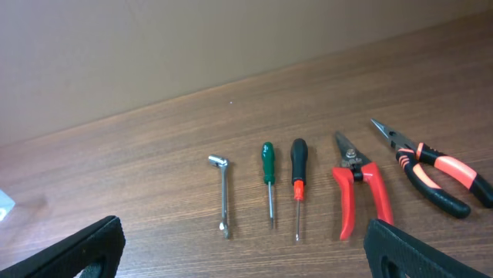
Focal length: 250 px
Filling the blank in 'the pliers at column 358, row 170 is to the ___ of the green-handled screwdriver at column 267, row 147', which word makes it false, right or left?
Answer: left
To widen the gap between the pliers at column 358, row 170 and the green-handled screwdriver at column 267, row 147 by moving only the green-handled screwdriver at column 267, row 147, should it be shoved right or left in the image?
Answer: left
